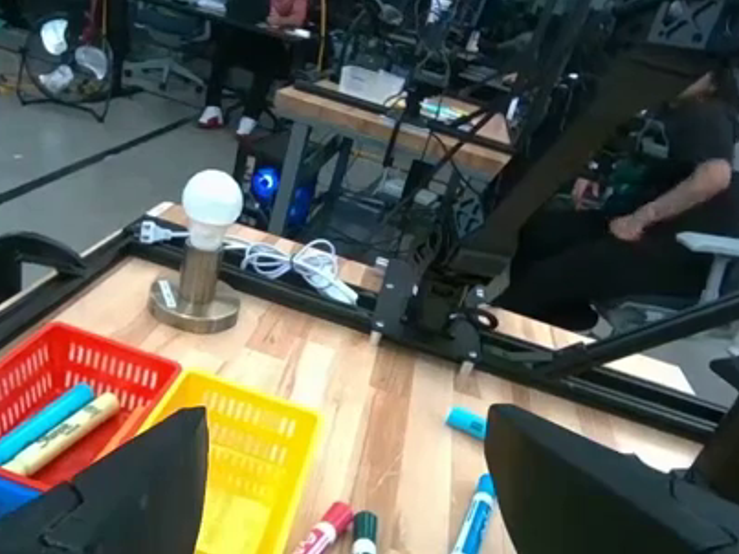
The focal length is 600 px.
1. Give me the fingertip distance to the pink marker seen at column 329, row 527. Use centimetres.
32.8 cm
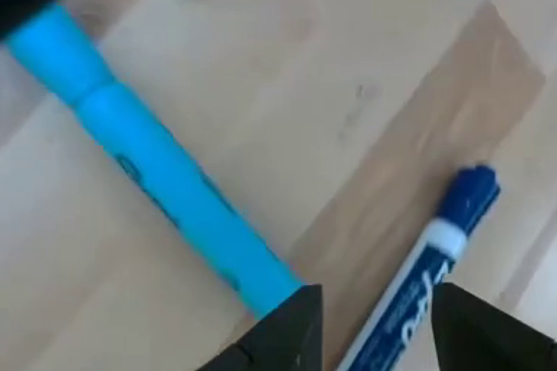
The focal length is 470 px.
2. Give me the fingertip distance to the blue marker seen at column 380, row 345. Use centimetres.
6.2 cm
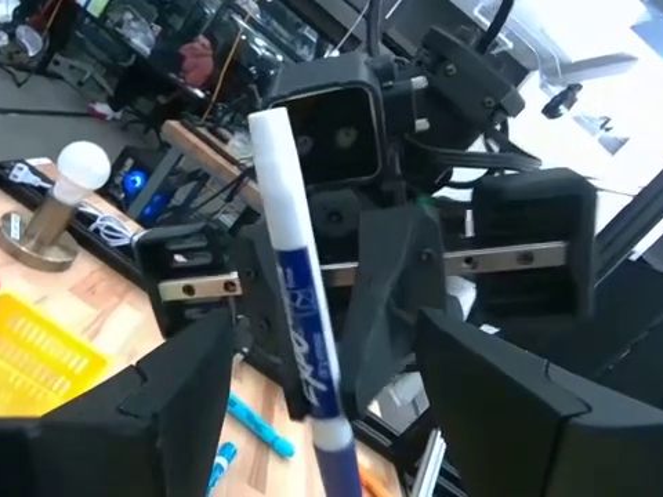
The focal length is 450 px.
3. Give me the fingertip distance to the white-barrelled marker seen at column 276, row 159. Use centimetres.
4.3 cm
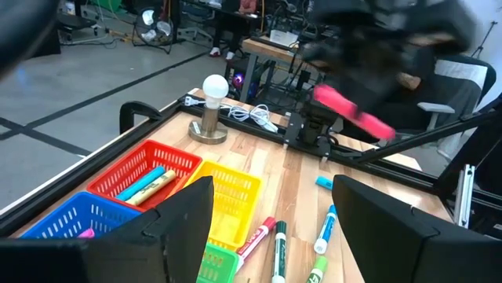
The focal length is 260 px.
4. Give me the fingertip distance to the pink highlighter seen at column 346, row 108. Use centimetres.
20.2 cm
